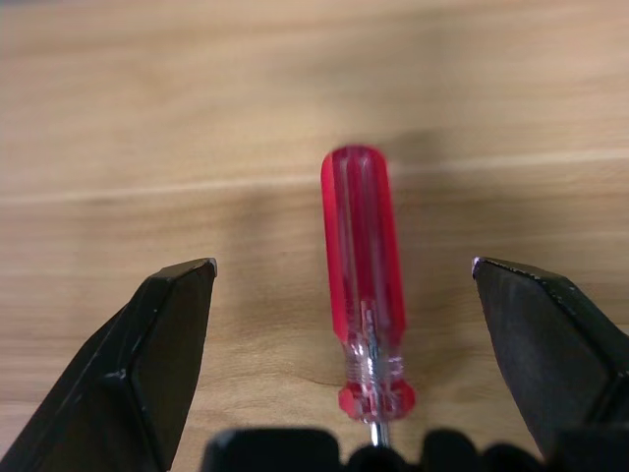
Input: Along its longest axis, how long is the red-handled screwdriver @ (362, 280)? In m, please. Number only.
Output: 0.084
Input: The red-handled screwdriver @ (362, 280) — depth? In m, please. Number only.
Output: 0.115
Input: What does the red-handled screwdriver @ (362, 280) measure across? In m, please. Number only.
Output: 0.021
